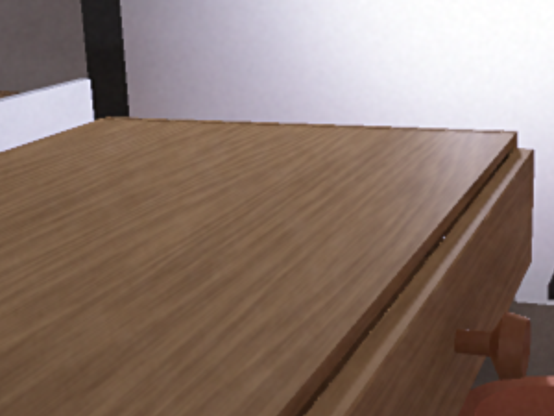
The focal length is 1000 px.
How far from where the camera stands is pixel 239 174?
519 millimetres

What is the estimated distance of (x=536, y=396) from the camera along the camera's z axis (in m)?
0.52

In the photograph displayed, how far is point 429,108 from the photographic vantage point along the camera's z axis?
152.9 centimetres

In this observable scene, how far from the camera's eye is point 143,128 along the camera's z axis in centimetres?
65.9

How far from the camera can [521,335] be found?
38.7 cm

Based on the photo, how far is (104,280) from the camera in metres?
0.36
